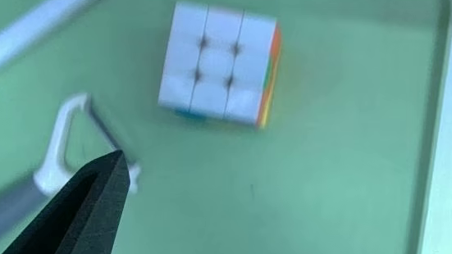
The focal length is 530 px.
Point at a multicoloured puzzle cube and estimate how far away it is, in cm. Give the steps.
Pixel: (226, 40)
Endpoints: (211, 117), (230, 9)
Size in the image = √((230 − 211)² + (117 − 9)²) = 110 px
True size ≈ 5.8 cm
Distance = focal length × true size ÷ size in the image = 530 × 5.8 ÷ 110 = 27.9 cm
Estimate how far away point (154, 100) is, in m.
0.341
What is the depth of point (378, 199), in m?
0.338
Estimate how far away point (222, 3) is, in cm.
33.7
